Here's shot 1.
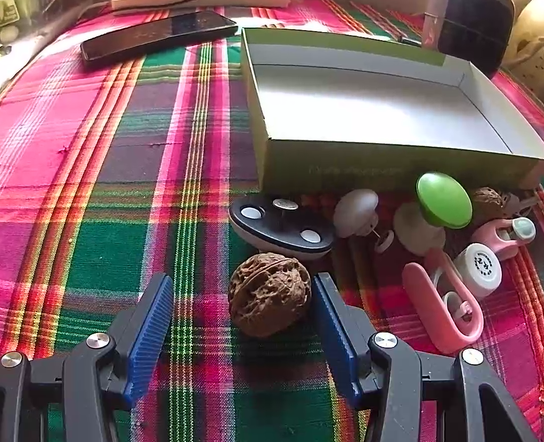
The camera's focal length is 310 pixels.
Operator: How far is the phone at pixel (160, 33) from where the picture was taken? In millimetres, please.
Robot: 249
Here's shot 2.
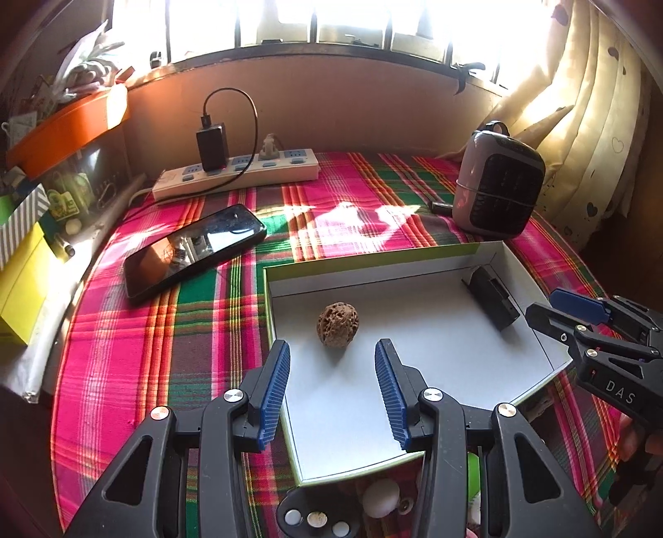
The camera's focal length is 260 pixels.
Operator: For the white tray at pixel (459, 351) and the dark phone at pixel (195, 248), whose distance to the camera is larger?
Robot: dark phone
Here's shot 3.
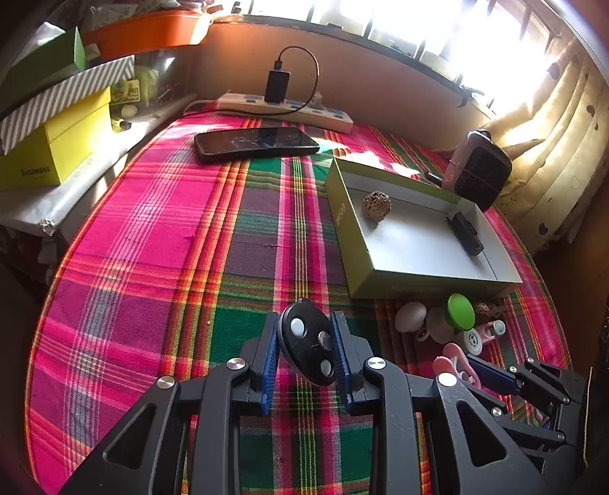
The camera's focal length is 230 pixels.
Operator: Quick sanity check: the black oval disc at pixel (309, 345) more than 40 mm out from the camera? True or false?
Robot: true
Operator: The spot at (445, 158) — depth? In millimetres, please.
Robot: 531
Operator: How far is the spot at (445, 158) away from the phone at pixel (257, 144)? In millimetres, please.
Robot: 546
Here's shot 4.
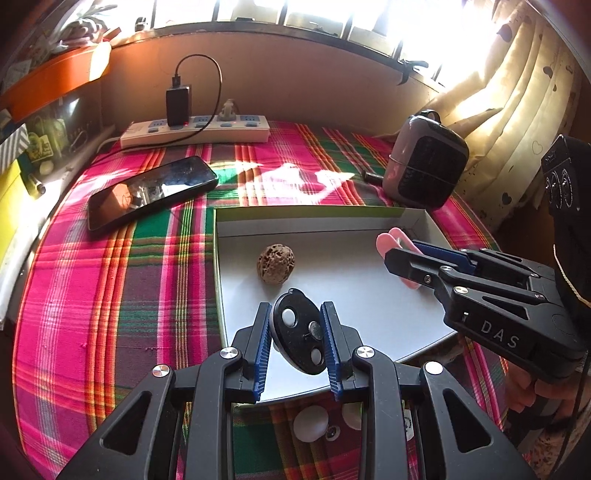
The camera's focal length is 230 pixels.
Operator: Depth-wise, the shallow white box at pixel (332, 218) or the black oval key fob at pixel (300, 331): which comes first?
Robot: black oval key fob
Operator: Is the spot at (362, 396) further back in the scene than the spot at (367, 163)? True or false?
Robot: false
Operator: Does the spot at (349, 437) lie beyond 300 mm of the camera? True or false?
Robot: false
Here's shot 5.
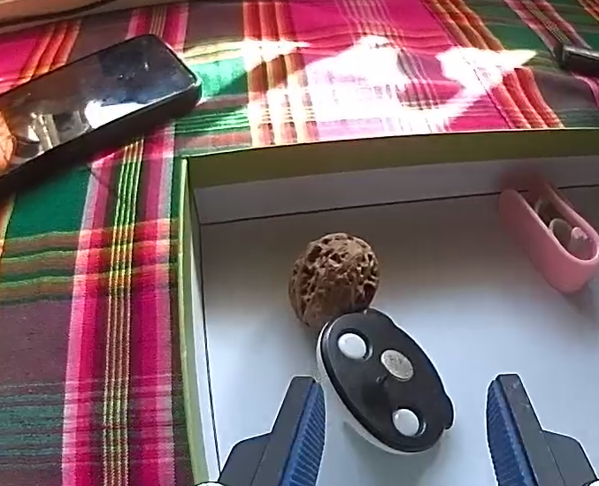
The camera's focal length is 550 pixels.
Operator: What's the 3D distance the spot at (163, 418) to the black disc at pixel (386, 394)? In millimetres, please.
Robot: 71
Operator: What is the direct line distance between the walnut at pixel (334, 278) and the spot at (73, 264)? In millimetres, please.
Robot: 107
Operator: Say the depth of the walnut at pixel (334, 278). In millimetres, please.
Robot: 161
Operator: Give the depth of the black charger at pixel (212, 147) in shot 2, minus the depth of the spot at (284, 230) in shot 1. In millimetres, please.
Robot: 173
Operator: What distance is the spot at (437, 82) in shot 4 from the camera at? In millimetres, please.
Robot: 389
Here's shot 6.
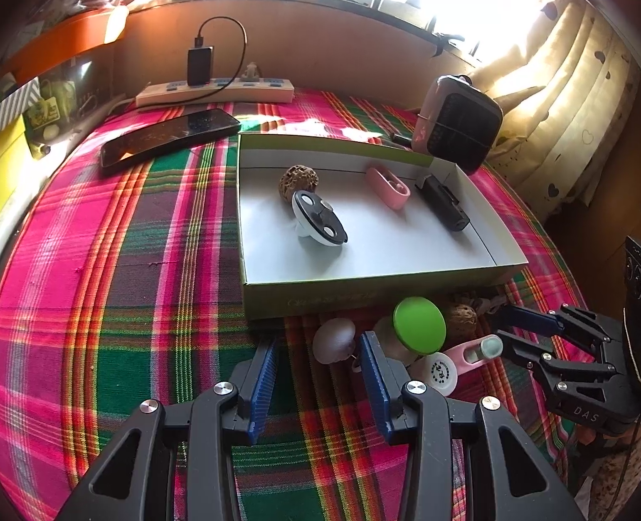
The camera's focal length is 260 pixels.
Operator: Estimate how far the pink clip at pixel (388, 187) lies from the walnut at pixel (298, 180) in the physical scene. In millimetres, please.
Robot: 86
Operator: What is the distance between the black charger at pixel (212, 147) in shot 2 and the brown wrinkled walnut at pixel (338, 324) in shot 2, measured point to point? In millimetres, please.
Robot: 306
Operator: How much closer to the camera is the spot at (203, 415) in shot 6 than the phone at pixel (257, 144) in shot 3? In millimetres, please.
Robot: 200
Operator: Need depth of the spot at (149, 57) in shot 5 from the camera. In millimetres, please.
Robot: 271
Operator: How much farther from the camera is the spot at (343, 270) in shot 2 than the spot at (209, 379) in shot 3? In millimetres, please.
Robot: 135
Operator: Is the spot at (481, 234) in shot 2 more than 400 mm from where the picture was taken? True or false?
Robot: false
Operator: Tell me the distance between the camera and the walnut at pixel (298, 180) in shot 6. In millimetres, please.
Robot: 174
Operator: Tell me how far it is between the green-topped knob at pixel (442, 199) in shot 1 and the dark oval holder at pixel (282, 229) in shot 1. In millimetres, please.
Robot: 78
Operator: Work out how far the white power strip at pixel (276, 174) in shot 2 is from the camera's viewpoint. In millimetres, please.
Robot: 330
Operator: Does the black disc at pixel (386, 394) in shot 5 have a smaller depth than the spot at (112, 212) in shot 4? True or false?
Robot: true
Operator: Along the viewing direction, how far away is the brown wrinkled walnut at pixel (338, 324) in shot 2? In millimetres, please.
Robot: 162
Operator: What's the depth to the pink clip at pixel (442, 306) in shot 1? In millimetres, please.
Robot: 113
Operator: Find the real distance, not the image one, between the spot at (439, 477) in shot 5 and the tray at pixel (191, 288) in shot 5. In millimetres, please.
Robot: 93
